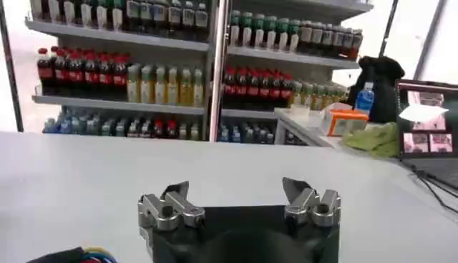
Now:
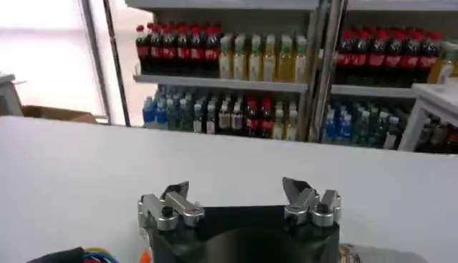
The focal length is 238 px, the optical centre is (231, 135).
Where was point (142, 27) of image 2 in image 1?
[45, 50]
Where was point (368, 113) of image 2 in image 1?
[251, 131]
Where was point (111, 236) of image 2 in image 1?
[32, 190]
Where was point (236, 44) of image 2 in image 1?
[143, 73]
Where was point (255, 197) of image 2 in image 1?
[140, 167]
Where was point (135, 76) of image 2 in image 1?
[35, 97]
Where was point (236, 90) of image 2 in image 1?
[144, 112]
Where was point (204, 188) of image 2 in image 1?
[104, 164]
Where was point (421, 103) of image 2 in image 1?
[281, 122]
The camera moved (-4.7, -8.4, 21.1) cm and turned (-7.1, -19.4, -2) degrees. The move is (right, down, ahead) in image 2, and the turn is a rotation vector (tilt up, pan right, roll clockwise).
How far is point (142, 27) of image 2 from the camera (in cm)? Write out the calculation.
In image 1: (45, 50)
Lens distortion: small
Corrected for the turn = (45, 50) rotated by (7.1, 19.4, 2) degrees = (148, 29)
Shift in x = 148 - 142 = 6 px, too small to triangulate
Depth ≈ 116.5 cm
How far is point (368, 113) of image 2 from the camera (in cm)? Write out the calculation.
In image 1: (251, 131)
Lens distortion: small
Corrected for the turn = (251, 131) rotated by (7.1, 19.4, 2) degrees = (339, 102)
Shift in x = 339 - 368 = -29 px
Pixels from centre = 339 - 231 = 108 px
Depth = (focal length · move right - pixels from centre · move ahead) / shift = (238 · (-4.7) - 108 · 21.1) / (-29) = (-1118.6 - 2278.8) / (-29) = -3397.4 / (-29) = 117.2 cm
